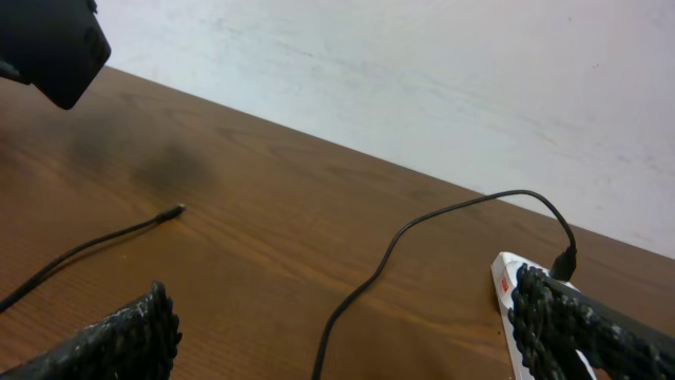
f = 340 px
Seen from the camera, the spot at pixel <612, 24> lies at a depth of 17.9 inches.
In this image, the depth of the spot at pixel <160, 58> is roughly 25.5 inches.
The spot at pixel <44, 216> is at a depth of 12.8 inches.
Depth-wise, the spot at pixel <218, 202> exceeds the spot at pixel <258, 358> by 5.9 inches.
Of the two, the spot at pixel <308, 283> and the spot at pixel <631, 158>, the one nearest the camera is the spot at pixel <308, 283>.
